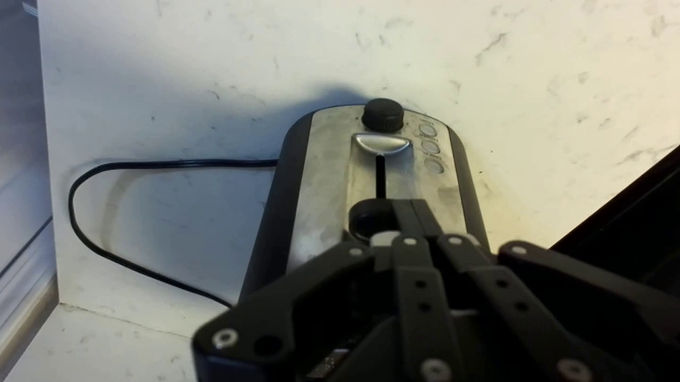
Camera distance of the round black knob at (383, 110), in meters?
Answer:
It's about 0.259 m away.
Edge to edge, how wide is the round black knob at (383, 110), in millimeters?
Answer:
27 mm
